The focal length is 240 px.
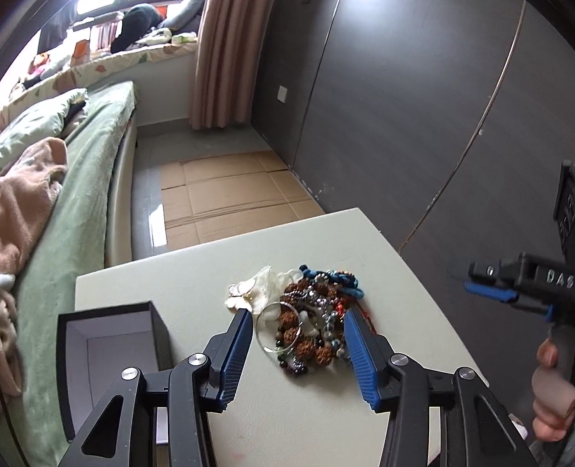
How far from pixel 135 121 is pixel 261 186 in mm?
911

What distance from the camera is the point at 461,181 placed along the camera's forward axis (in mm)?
485

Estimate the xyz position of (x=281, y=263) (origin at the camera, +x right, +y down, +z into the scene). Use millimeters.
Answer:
(-8, 37, 286)

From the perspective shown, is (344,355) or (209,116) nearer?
(344,355)

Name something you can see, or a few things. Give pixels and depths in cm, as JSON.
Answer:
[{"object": "open black box", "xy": [113, 355], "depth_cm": 16.4}, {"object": "table", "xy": [295, 428], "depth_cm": 15.9}]

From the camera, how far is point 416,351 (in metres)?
0.226

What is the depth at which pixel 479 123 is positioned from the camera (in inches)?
15.51

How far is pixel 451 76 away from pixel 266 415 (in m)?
0.776

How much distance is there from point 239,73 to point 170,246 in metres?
1.159

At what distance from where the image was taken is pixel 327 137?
0.941 m

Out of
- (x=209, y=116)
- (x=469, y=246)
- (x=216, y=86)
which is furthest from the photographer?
(x=209, y=116)

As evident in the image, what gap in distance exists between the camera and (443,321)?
0.257 metres

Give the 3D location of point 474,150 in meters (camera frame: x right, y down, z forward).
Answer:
(0.459, -0.218, 0.430)

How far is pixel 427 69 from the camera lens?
0.466 meters

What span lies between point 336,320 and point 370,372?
0.160 metres

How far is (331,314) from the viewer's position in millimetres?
224

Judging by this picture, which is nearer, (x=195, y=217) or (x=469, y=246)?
(x=469, y=246)

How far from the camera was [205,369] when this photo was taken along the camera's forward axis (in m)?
0.062
